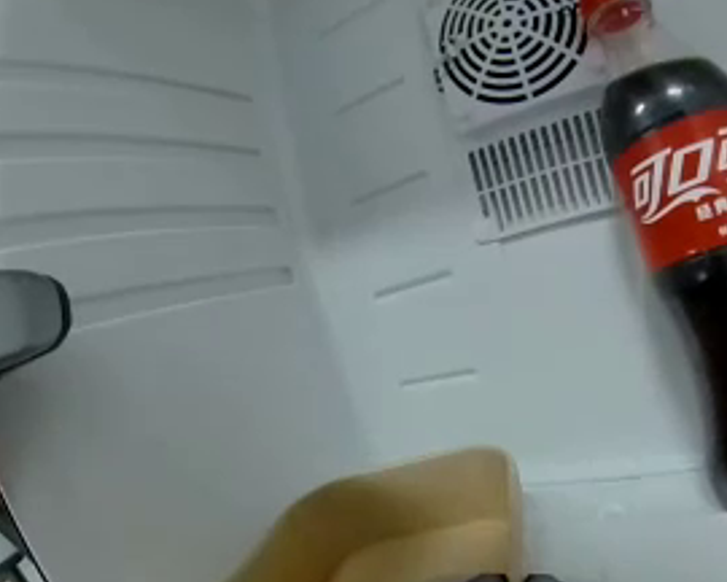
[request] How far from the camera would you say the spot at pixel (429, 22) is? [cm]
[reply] 26.8 cm.
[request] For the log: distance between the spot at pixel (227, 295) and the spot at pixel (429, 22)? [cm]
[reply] 22.9 cm.
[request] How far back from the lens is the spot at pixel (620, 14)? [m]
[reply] 0.168 m.
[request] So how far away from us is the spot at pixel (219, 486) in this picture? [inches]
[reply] 10.2 in.
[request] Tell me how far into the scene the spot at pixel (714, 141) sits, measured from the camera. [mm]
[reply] 131 mm.
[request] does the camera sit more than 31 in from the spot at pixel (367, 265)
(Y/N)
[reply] N.
